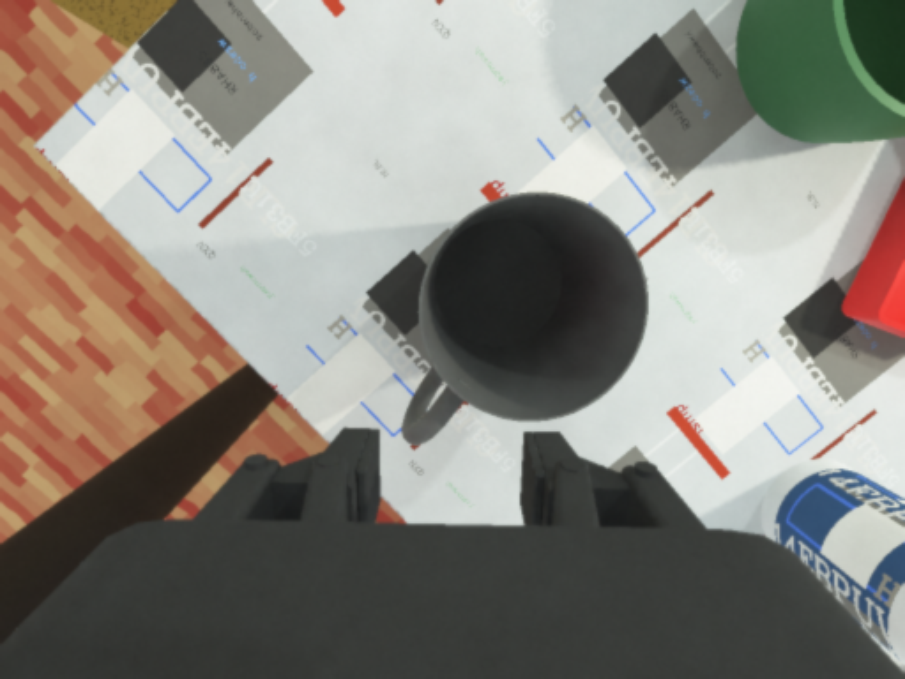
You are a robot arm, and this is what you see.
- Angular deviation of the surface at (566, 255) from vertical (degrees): 4°
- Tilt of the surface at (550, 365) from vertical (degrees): 3°
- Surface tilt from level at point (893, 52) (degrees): 0°
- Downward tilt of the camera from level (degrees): 79°
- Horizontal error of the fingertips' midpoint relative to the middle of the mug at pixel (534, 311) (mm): 45 mm
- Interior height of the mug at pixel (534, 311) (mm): 112 mm
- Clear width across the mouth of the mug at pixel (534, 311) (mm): 86 mm
